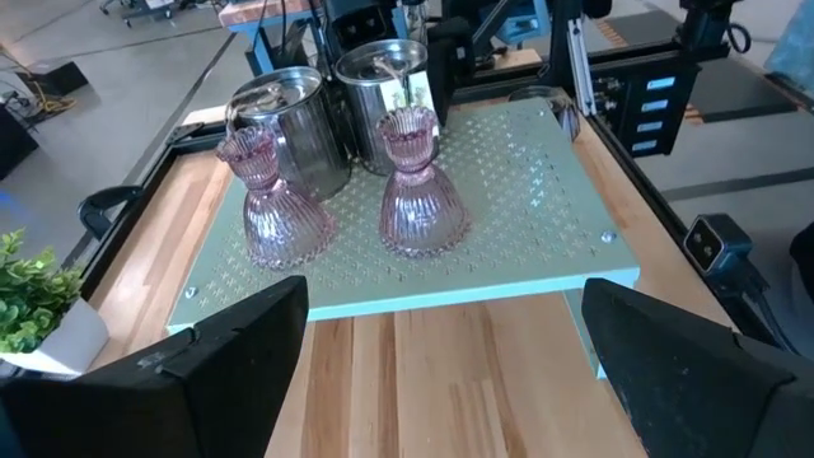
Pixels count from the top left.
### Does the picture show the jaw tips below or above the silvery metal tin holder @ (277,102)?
Below.

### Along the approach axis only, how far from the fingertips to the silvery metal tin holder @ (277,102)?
234 mm.

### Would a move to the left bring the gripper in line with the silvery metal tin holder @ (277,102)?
Yes.

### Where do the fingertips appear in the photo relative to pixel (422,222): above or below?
Below.

